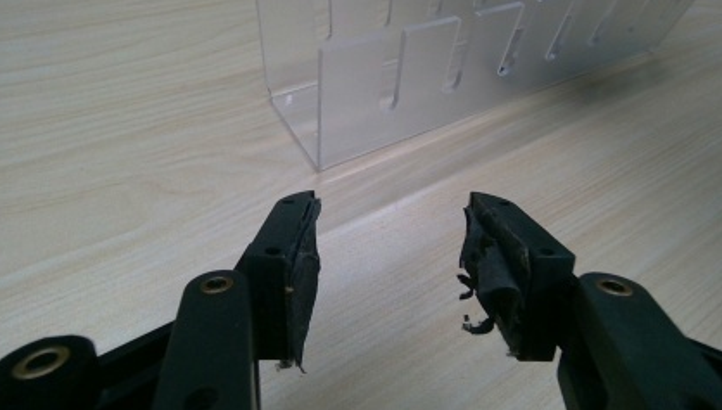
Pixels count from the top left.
> Estimate how far the spot at pixel (449,232) lies from the spot at pixel (671,251) in the physical scene. Report lengths in cm. Tell me briefly.
Looks like 11.2 cm.
> How far back from the lens is the spot at pixel (31,234)? Report lengths in cm. Tell me briefly.
Estimated at 15.8 cm.
> The spot at pixel (572,115): more than 32 cm from the lens or not? Return a boolean.
false
> Please estimate how far the spot at pixel (31,234) lies from the spot at pixel (26,56). Report lengths in cm. Tell me briefly.
~13.7 cm
> Measured from the camera, is the spot at pixel (394,26) farther than the spot at pixel (449,232)? Return a boolean.
true
> Which of these two is further from the camera: the spot at pixel (671,251), the spot at pixel (26,56)? Tell me briefly.
That would be the spot at pixel (26,56).
> What's the depth of the spot at pixel (600,224) in this frame? Report lengths in cm. Tell me briefly.
Approximately 19.0 cm.
